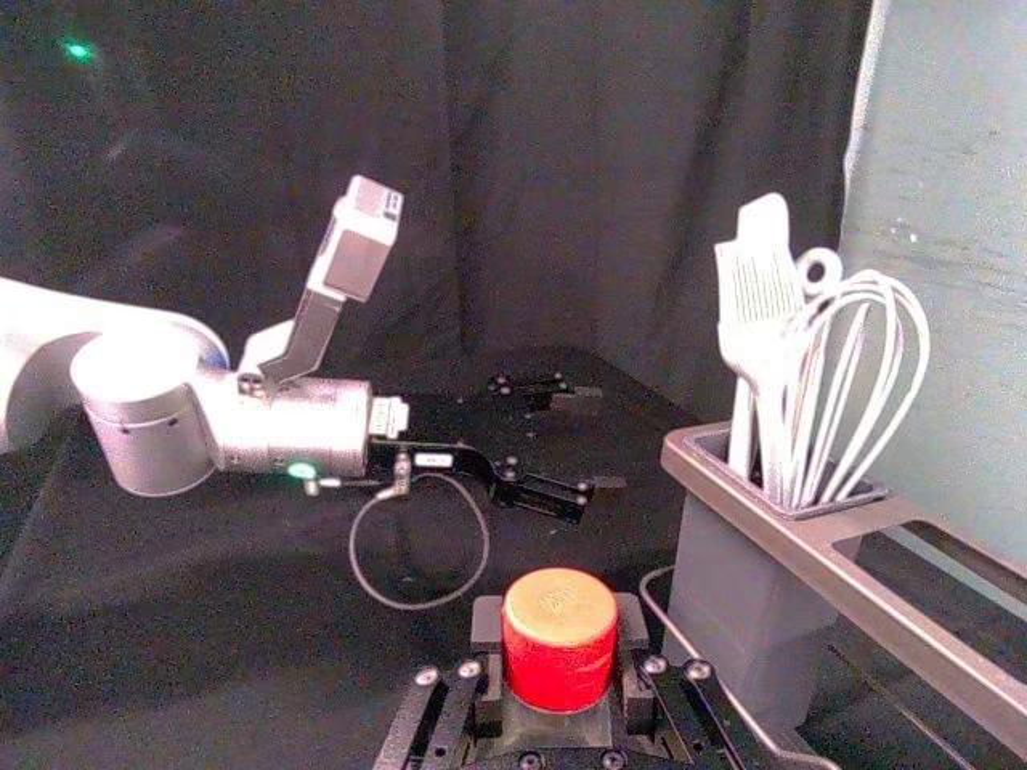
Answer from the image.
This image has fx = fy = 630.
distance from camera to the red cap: 13cm
